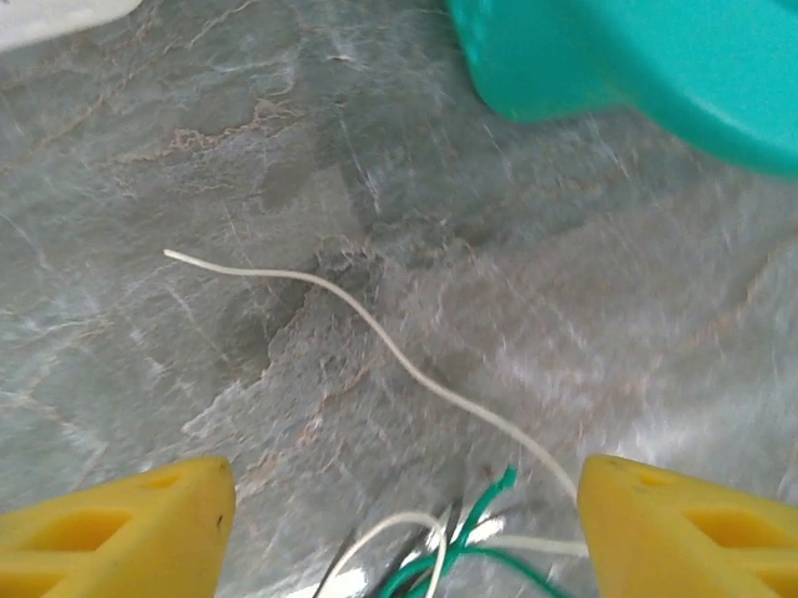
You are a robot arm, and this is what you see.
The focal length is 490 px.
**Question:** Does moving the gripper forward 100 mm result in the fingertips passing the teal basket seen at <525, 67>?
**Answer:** yes

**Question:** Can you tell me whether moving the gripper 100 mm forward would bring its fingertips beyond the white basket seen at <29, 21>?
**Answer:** yes

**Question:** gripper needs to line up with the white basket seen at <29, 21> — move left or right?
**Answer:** left

